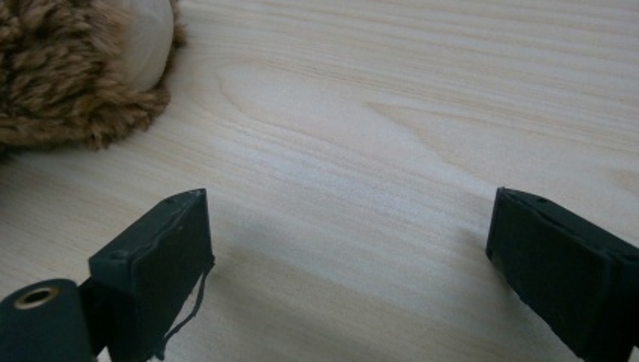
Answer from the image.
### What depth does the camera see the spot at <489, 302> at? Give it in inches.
3.7 inches

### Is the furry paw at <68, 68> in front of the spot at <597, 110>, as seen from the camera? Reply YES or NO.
YES

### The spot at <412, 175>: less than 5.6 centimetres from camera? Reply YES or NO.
NO

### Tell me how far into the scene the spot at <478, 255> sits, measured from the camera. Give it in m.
0.101 metres

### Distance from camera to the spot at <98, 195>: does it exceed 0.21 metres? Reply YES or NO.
NO

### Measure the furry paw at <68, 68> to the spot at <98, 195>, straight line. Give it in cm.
4.5 centimetres

